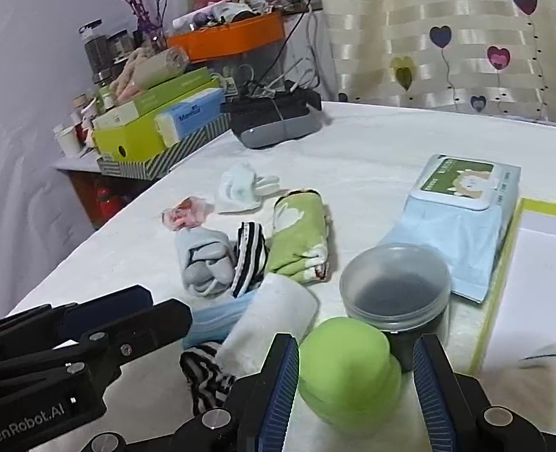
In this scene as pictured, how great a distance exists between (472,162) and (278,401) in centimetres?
29.9

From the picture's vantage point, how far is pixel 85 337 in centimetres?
13.6

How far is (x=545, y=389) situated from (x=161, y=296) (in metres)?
0.332

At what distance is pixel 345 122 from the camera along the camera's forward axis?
61.5 centimetres

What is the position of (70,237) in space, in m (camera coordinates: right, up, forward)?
(-0.738, -0.028, 1.202)

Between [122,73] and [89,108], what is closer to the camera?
[89,108]

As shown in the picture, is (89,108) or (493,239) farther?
(89,108)

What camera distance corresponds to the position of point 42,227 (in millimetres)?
1111

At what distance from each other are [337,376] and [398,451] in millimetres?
67

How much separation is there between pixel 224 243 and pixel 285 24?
784 mm

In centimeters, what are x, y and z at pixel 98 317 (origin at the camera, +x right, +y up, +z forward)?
(-10.0, -4.7, 18.8)

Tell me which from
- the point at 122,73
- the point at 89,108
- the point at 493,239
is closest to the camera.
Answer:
the point at 493,239

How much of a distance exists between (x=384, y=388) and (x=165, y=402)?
17.0 cm

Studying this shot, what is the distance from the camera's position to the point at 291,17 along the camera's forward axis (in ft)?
2.914

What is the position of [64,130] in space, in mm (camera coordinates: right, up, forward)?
(-692, 303, 1055)

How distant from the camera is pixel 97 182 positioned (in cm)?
115.3

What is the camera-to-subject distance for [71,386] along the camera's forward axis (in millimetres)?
102

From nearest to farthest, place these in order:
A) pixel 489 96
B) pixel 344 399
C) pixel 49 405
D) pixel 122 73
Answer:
pixel 49 405
pixel 344 399
pixel 489 96
pixel 122 73

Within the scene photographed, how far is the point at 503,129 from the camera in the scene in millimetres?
475

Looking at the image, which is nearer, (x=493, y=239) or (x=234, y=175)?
(x=493, y=239)

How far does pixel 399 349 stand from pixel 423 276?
1.86 inches

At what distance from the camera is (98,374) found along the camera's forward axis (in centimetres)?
12.0

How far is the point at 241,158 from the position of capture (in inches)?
23.35
